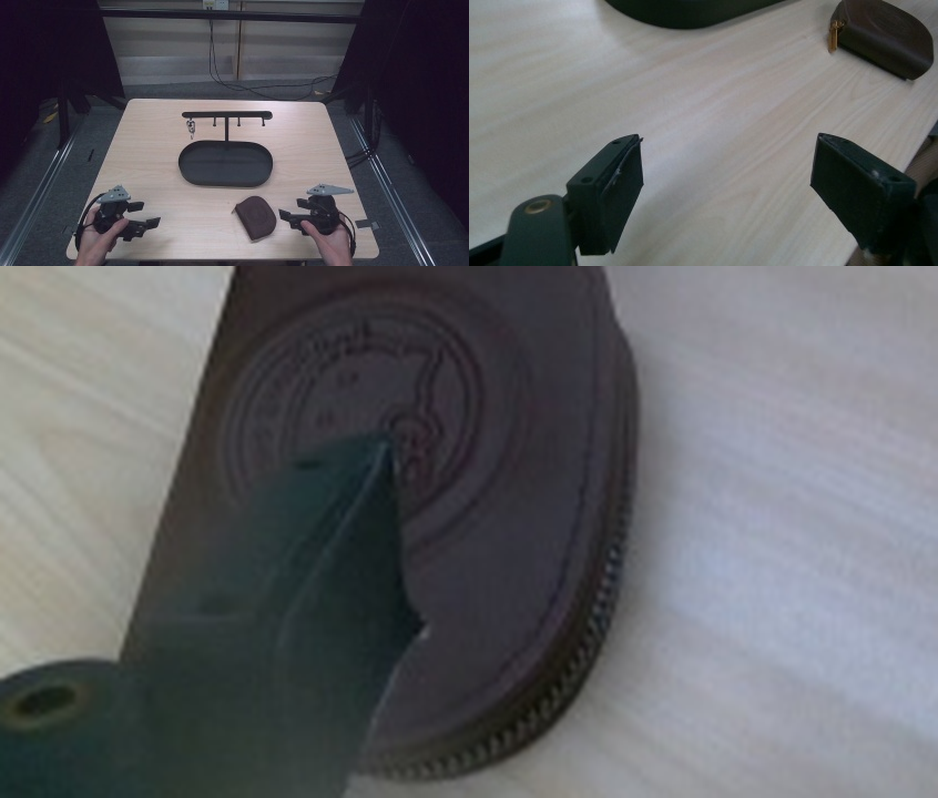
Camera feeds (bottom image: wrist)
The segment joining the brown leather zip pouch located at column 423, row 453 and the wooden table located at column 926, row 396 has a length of 9.3 cm.
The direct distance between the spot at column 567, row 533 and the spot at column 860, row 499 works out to 5.6 cm.
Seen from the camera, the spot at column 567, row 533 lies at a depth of 15.4 cm.
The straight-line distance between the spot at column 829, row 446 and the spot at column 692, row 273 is 5.0 cm.
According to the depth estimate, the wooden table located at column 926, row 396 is 16.7 cm from the camera.
